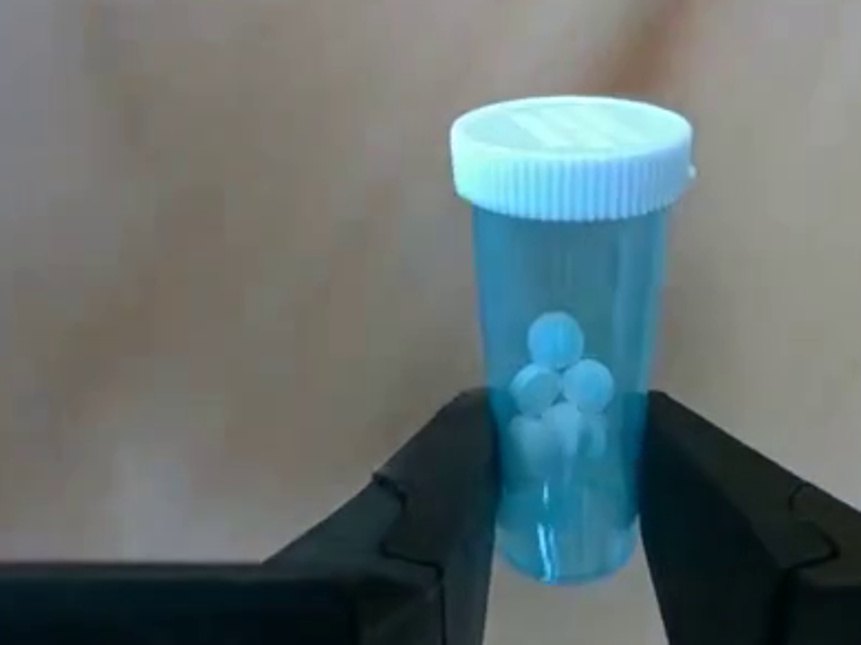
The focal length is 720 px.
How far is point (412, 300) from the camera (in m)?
0.115
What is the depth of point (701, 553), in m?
0.076
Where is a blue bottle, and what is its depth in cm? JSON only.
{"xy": [573, 164], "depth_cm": 7.4}
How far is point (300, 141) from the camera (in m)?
0.104
